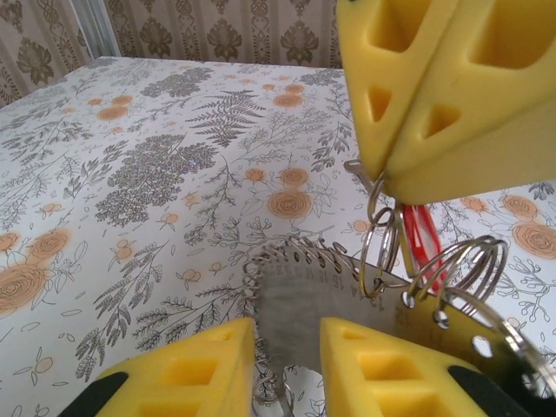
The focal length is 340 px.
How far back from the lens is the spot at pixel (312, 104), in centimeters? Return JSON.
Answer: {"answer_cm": 45.7}
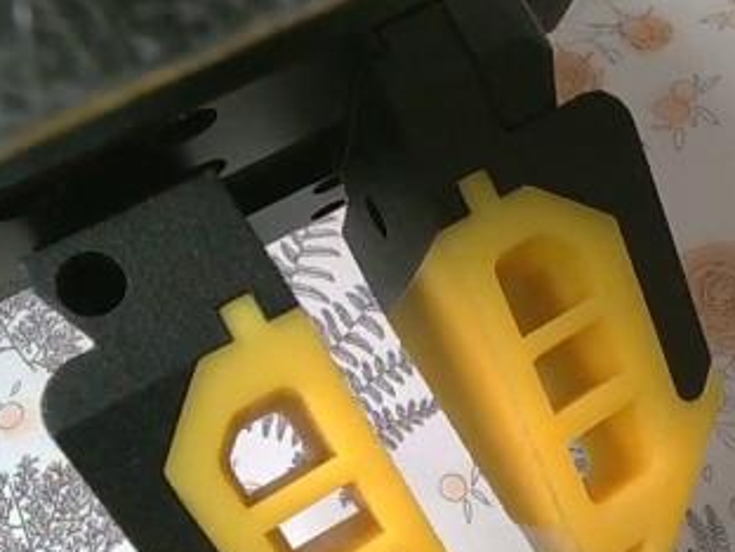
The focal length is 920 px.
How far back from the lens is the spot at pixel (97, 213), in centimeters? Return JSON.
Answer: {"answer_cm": 10.0}
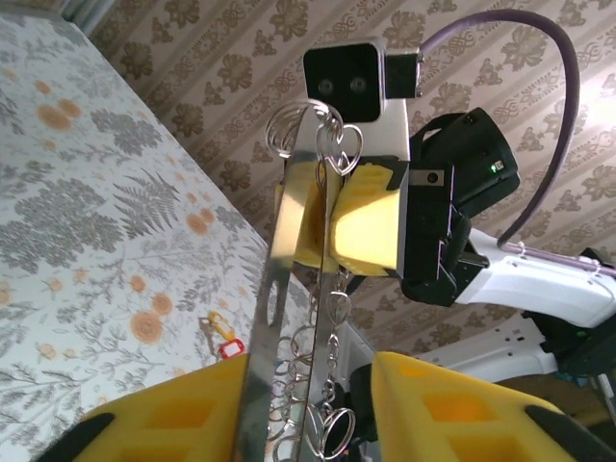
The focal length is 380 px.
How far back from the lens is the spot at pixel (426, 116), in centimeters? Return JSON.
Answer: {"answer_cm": 67.1}
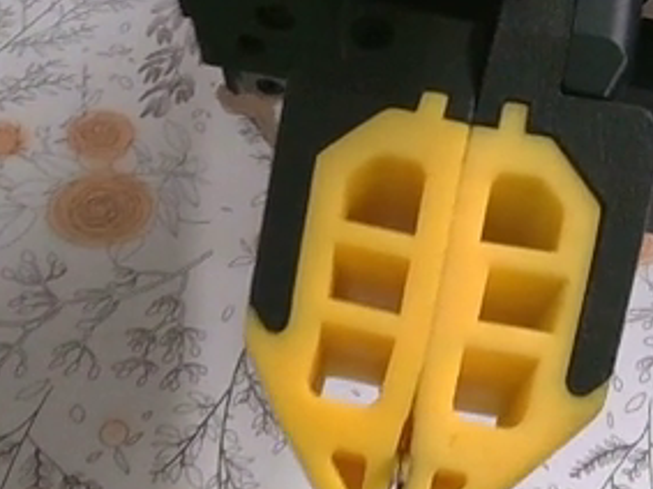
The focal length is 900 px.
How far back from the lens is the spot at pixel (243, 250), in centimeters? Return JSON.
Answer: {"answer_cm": 33.7}
